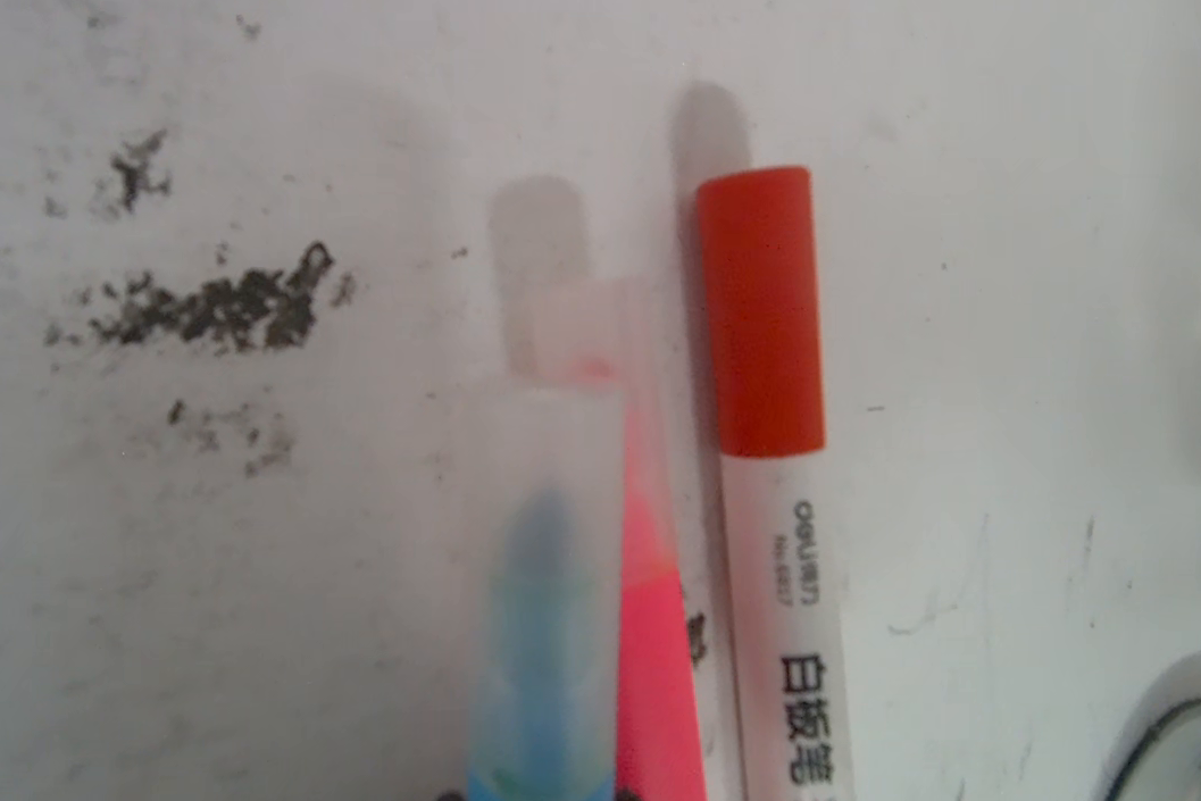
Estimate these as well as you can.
Operator: What's the range from the camera to the white pen located at 794,665 in millimetres? Return JSON.
Robot: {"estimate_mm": 111}
Operator: width of the red cap located at 762,311 in millimetres? Return JSON.
Robot: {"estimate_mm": 16}
Operator: How far back from the lens is the red cap located at 762,311 in millimetres? Return JSON.
Robot: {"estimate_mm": 108}
